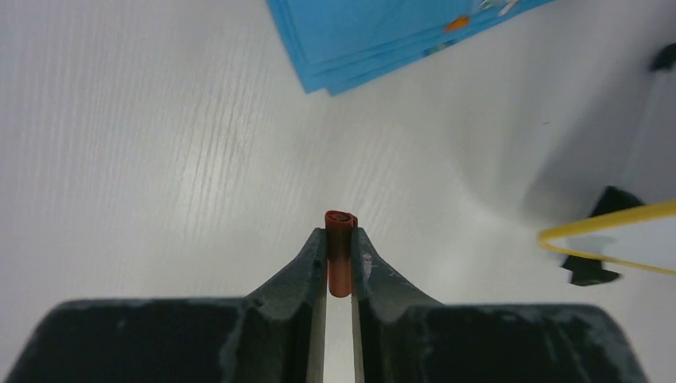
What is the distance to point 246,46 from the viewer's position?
19.2 centimetres

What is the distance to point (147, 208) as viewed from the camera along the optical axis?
0.704 ft

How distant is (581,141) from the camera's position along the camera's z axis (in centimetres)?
23.8

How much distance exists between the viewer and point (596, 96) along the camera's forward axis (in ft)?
0.751

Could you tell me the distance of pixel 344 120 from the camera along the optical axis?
8.39 inches

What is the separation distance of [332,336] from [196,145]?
0.170m

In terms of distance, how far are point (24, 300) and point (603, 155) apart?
40.7 centimetres

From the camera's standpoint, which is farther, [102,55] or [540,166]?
[540,166]

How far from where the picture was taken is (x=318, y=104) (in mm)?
208

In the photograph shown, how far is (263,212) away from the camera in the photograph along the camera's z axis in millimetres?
225

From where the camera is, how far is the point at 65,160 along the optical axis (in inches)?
7.84

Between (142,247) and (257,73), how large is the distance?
134mm

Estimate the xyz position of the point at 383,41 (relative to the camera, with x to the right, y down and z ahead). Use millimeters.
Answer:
(23, -86, 197)

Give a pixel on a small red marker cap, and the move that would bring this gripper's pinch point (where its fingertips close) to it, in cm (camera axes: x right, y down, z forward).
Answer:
[339,267], offset (0.0, 1.3, -0.3)

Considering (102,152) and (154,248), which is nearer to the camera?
(102,152)

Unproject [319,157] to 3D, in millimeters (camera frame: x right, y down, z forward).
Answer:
(-15, -22, 218)

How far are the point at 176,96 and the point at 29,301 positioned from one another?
17.0 centimetres

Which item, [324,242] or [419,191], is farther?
[419,191]
